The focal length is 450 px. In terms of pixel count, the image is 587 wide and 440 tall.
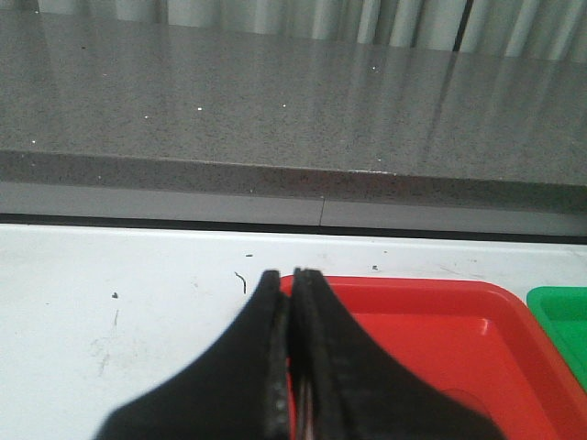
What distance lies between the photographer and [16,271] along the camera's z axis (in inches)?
18.25

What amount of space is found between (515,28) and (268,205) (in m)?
0.879

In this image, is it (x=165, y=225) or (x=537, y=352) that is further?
(x=165, y=225)

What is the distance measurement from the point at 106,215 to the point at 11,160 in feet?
0.374

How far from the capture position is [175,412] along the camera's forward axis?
6.1 centimetres

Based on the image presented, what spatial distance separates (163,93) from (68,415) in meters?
0.455

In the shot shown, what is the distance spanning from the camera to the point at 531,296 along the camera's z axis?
18.16 inches

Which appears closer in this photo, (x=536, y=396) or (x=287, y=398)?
(x=287, y=398)

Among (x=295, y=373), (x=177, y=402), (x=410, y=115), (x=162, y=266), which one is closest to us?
(x=177, y=402)

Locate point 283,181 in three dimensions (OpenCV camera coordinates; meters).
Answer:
(-0.012, -0.022, 0.521)

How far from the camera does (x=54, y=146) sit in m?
0.495

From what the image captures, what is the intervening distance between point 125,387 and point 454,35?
1053 mm

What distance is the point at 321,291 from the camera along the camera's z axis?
10.5cm

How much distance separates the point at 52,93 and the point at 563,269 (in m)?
0.703

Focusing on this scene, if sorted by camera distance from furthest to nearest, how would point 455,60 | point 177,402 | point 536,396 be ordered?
point 455,60
point 536,396
point 177,402

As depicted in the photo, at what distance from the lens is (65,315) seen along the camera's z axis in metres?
0.423

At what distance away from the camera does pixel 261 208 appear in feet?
1.794

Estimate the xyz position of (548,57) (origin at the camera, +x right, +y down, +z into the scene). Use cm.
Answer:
(64.3, -36.0, 114.6)

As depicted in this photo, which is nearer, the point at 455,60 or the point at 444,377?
the point at 444,377

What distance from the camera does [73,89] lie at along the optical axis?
2.110ft

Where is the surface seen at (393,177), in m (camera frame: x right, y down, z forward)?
(0.115, -0.026, 0.526)

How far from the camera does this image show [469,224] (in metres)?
0.583

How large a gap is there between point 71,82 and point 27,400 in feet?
1.549
